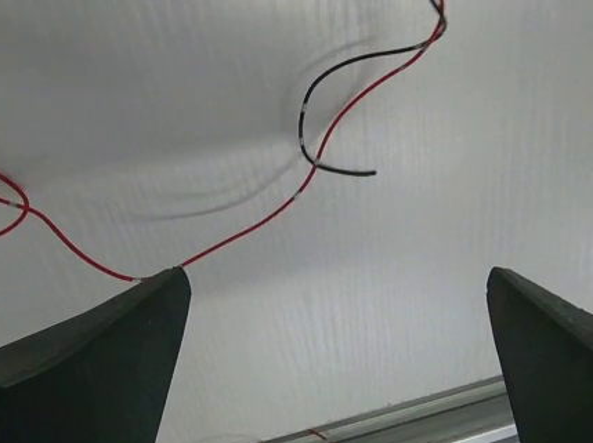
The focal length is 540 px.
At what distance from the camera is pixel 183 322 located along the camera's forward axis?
0.483 ft

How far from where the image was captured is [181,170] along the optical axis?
0.648ft

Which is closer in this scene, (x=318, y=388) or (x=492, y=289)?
(x=492, y=289)

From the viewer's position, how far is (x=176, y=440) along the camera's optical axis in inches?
10.15

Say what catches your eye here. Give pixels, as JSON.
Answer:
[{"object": "red cable", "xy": [241, 235]}, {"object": "short black strand", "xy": [328, 72]}]

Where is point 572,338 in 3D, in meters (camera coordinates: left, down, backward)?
(-0.047, 0.020, -0.090)

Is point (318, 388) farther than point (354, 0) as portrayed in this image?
Yes

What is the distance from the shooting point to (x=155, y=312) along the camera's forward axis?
0.409 feet

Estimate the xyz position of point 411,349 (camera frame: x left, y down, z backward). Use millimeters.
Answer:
(-54, 62, -258)

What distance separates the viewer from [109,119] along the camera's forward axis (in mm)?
185

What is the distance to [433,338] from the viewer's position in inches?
10.11

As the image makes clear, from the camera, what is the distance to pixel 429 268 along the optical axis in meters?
0.236

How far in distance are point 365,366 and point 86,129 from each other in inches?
6.36

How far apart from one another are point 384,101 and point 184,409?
0.535 feet

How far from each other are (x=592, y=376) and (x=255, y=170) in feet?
0.466

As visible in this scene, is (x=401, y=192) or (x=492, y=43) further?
(x=401, y=192)

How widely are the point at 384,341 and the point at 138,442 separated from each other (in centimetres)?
15.6

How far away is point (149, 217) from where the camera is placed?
204mm
